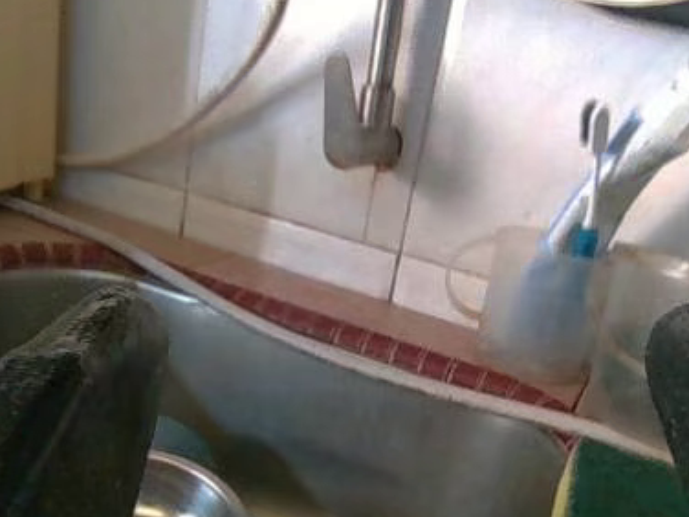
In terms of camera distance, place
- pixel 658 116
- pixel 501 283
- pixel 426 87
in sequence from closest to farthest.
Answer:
pixel 658 116 → pixel 501 283 → pixel 426 87

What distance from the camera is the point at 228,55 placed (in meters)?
0.550

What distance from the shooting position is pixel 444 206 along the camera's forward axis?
49.4 cm

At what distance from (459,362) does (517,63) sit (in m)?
0.185

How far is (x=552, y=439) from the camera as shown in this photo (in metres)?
0.372

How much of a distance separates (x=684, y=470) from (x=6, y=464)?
0.254 ft

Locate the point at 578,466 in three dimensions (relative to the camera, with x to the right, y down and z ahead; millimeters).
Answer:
(91, 81, 287)

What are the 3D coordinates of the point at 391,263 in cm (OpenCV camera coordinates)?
(3.2, 0.3, 51.9)

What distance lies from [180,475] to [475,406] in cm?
16.0

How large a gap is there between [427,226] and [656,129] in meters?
0.177

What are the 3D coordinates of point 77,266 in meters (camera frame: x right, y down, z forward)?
(-0.185, 0.006, 0.516)

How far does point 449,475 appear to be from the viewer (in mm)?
415

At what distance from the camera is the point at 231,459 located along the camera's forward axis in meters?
0.492

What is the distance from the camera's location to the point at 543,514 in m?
0.351

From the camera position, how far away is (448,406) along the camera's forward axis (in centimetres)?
41.0

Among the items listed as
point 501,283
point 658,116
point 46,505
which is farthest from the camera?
point 501,283

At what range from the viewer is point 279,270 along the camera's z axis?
55.1 centimetres

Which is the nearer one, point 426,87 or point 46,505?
point 46,505

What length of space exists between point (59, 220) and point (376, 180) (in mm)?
239

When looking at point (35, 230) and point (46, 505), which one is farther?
point (35, 230)

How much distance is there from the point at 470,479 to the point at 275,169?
0.865 ft

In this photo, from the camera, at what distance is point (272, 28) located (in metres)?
0.481

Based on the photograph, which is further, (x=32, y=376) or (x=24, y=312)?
(x=24, y=312)
